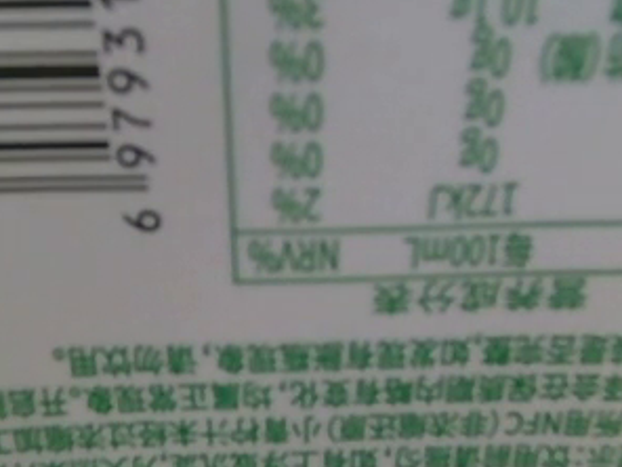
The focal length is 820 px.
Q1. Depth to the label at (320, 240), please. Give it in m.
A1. roughly 0.048 metres

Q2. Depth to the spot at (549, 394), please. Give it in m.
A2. roughly 0.053 metres

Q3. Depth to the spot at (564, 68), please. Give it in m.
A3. roughly 0.044 metres

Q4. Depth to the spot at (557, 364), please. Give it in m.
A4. roughly 0.052 metres

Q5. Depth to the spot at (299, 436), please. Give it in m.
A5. roughly 0.054 metres

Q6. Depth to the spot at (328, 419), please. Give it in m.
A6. roughly 0.053 metres

